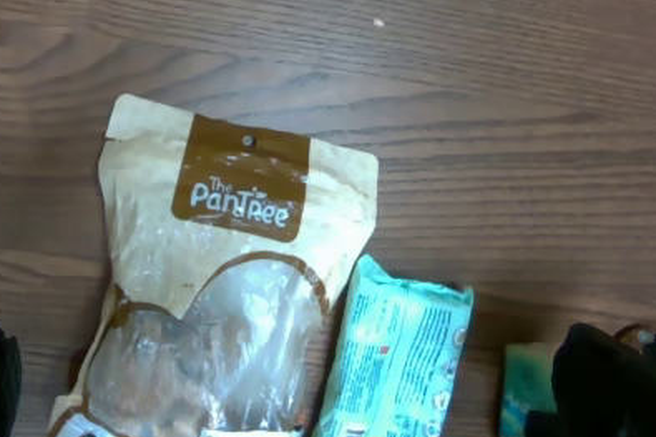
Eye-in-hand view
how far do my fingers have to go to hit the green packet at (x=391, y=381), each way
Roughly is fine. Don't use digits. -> right by seven centimetres, down by eighteen centimetres and forward by fifteen centimetres
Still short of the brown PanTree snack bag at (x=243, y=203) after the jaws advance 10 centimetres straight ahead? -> yes
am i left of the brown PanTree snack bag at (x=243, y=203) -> no
